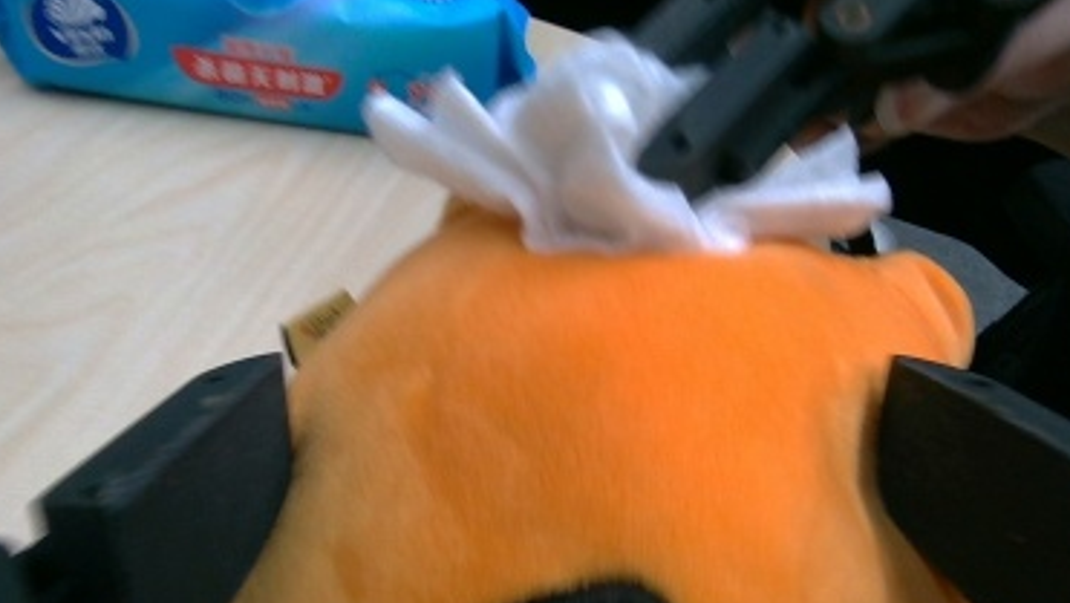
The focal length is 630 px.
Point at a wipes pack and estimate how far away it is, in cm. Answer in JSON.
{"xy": [263, 56], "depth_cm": 23.6}
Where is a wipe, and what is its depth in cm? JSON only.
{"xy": [532, 154], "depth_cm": 10.0}
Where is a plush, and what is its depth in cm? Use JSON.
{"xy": [581, 512], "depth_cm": 7.0}
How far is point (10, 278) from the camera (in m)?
0.19
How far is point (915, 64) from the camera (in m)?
0.10
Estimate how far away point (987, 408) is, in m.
0.07
